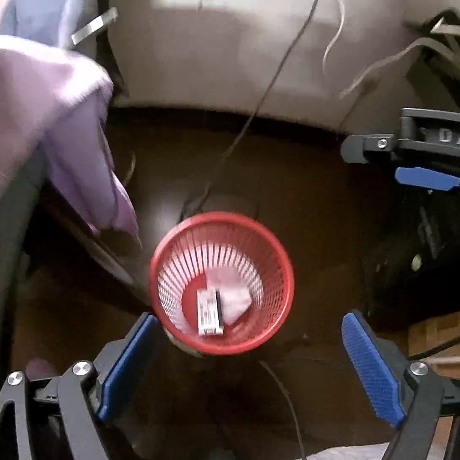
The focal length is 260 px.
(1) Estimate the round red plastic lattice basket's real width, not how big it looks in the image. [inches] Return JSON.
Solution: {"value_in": 8.1}
